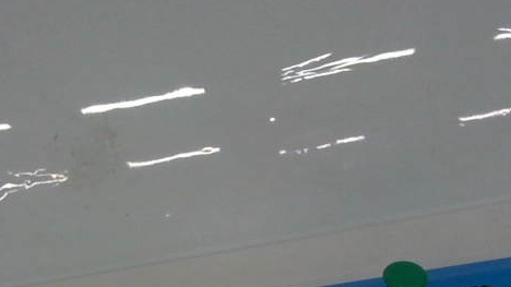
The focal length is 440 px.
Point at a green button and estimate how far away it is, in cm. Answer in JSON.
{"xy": [405, 277], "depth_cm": 39.0}
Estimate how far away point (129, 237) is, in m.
0.604
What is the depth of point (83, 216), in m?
0.598
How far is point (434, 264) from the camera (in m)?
0.507
